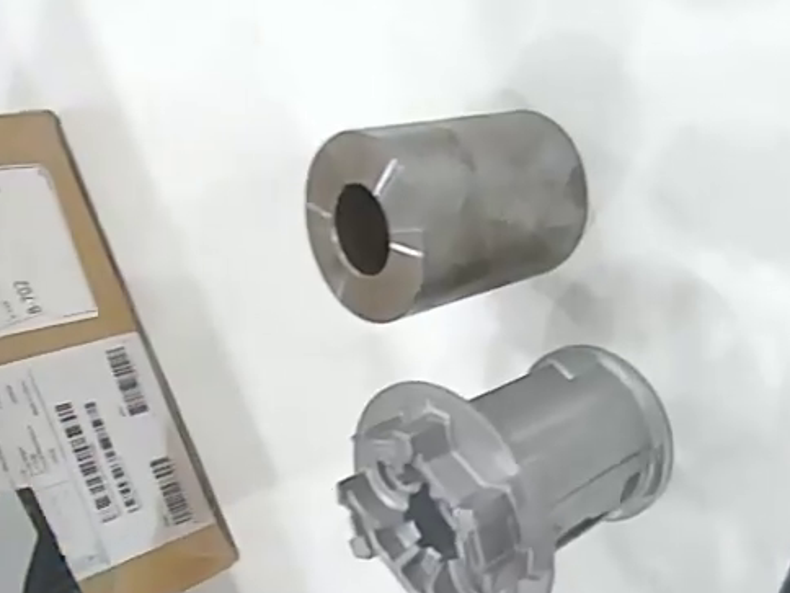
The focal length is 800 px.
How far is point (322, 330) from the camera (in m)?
0.265
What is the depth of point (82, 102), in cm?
33.3
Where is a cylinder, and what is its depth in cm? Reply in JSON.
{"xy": [420, 216], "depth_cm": 14.5}
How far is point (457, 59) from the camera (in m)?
0.185
